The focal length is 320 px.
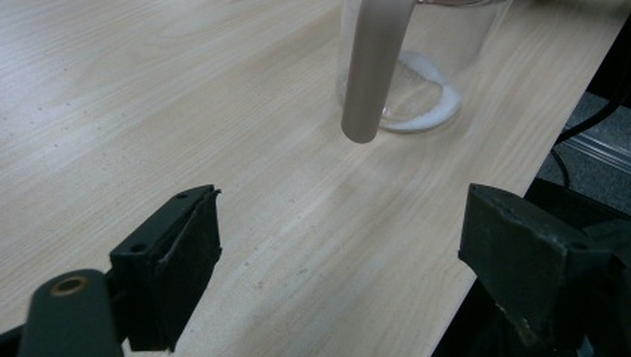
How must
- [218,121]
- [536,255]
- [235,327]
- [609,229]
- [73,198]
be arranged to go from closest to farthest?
[536,255]
[235,327]
[73,198]
[218,121]
[609,229]

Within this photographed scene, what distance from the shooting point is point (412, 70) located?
15.6 cm

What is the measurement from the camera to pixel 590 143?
3.033 feet

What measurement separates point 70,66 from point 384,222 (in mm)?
229

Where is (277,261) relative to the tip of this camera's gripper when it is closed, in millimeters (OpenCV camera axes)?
(-27, 30, 29)

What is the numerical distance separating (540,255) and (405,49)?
0.360 feet

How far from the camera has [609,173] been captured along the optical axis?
2.925 feet

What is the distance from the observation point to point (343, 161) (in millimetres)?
176

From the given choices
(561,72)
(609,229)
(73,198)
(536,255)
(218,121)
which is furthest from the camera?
(609,229)

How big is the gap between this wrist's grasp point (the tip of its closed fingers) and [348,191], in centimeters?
5.3

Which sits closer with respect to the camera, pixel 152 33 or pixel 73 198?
pixel 73 198

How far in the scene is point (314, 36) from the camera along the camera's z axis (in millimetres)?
248

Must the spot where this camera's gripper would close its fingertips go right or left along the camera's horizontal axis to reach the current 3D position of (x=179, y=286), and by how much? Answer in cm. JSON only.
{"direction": "left", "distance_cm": 4.1}

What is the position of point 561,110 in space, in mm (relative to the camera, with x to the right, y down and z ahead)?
(160, -43, 206)

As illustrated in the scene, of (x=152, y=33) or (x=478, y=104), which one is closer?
(x=478, y=104)

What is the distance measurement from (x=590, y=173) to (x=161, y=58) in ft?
3.628

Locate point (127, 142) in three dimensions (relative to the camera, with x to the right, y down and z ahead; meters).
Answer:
(-0.104, -0.020, 0.178)

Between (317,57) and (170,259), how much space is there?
0.648 feet

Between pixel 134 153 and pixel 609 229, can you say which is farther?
pixel 609 229

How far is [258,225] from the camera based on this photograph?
0.498 feet

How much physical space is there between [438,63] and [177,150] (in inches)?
5.59

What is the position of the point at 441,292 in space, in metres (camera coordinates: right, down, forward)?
(0.054, 0.048, 0.135)

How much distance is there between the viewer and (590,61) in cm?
24.0

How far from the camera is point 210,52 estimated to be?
230 millimetres

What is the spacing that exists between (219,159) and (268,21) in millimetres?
146

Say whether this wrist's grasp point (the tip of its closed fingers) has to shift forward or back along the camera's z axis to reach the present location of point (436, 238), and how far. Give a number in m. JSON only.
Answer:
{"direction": "forward", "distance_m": 0.037}

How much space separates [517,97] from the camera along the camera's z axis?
0.212 metres
